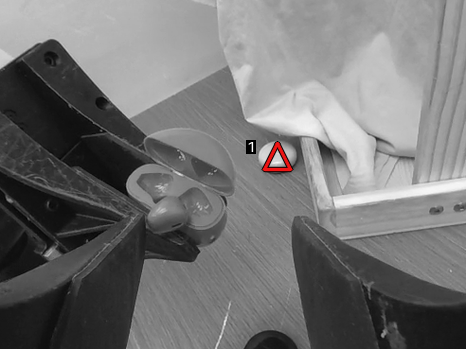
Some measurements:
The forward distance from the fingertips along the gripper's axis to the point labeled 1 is 23.7 cm.
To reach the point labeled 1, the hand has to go right.
